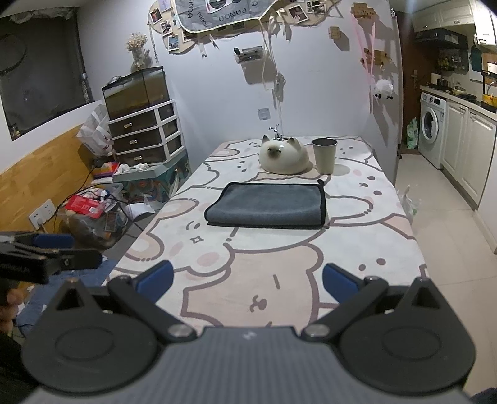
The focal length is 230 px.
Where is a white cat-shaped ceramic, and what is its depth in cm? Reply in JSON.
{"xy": [287, 157], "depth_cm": 72.0}
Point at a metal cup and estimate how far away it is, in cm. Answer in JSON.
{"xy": [325, 146], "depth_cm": 65.2}
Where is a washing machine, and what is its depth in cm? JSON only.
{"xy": [432, 122], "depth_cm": 189.7}
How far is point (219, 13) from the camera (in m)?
0.762
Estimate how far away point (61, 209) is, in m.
0.850
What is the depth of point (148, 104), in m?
0.936
